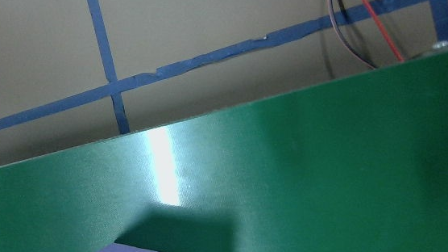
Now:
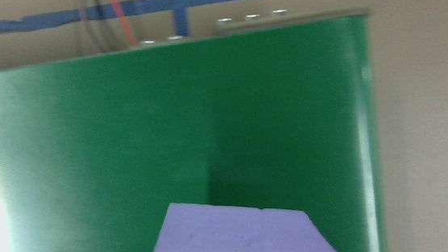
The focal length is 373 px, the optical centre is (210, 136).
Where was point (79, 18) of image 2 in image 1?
[325, 25]
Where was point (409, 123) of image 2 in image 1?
out of view
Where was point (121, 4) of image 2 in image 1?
[370, 4]
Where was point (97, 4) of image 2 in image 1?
[343, 8]
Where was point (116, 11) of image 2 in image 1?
[367, 12]
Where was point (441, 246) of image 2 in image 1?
out of view
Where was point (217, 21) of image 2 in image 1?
out of view
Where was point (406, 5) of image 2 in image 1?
out of view
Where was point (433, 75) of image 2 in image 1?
out of view
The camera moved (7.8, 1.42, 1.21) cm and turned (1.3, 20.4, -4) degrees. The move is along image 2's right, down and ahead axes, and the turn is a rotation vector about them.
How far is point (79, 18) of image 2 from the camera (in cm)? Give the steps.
In image 1: (325, 25)
Lens distortion: small
Corrected for the turn = (325, 25) rotated by (-1.3, -20.4, 4) degrees = (195, 42)
Disparity in x = 195 - 79 = 116 px
Pixels from centre = 195 - 210 = -15 px
Depth = (focal length * move right - pixels from centre * move ahead) / disparity = (373 * 7.8 - (-15) * 1.21) / 116 = (2909.4 - (-18.15)) / 116 = 2927.55 / 116 = 25.2 cm
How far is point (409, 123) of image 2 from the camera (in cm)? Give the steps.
In image 1: out of view, so can't triangulate
Depth by eye ~ 26.7 cm
